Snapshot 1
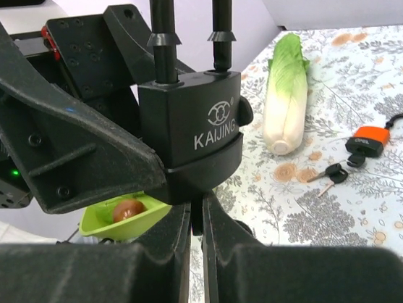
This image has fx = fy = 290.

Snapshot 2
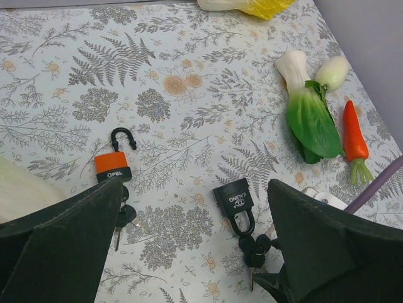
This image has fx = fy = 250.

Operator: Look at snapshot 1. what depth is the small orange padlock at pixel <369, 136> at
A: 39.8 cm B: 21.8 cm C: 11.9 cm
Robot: A
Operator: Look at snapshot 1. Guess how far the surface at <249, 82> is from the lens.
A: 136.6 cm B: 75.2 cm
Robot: B
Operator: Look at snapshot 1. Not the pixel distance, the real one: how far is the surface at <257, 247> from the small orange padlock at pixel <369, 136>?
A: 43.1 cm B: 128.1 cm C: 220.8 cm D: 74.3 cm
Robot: A
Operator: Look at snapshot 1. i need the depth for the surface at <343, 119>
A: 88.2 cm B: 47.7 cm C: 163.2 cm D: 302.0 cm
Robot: B
